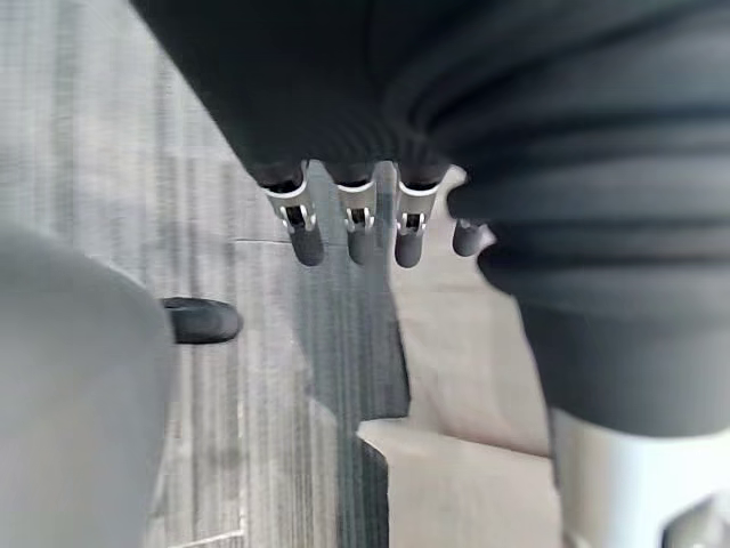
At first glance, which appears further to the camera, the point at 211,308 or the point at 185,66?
the point at 211,308

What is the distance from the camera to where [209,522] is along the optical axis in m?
0.506

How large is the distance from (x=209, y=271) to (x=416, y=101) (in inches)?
20.31

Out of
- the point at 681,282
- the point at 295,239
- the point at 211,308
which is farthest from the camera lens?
the point at 211,308

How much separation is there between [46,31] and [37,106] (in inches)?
4.19

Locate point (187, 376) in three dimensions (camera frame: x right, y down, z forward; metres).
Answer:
(-0.270, 0.132, 0.500)

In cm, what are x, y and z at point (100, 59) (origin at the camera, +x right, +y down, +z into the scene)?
(-37.5, -30.8, 47.1)

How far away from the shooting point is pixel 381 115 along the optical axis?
0.232 ft

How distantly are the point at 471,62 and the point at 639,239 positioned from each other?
35 mm

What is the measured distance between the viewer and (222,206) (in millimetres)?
522

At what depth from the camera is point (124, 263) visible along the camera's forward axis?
1.545 ft

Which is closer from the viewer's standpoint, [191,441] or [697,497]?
[697,497]

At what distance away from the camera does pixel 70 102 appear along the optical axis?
457 millimetres

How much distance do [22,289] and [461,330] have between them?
304 mm

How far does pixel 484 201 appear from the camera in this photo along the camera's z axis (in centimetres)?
6.1

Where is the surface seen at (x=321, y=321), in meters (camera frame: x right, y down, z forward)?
(-0.089, 0.061, 0.574)

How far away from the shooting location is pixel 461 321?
0.331 meters

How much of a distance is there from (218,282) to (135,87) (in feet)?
0.964

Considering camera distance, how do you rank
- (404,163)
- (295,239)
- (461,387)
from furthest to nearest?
(461,387), (295,239), (404,163)

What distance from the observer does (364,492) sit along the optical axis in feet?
1.921

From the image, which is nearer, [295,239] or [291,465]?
[295,239]

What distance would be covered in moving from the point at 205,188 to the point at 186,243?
0.283 ft

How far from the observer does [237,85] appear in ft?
0.223
